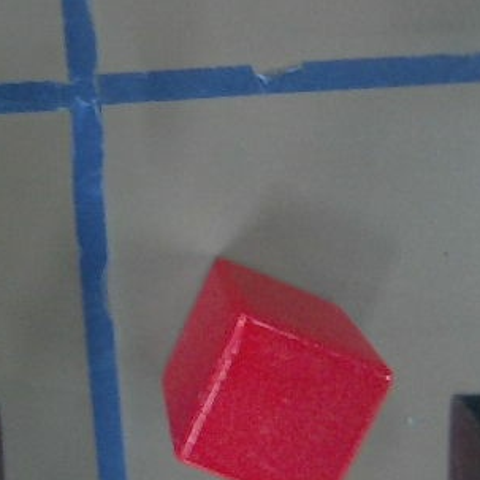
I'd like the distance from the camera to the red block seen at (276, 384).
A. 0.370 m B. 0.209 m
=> B
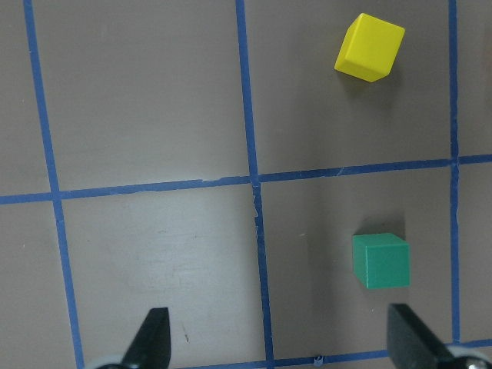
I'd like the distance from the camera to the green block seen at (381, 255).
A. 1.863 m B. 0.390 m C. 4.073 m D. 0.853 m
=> B
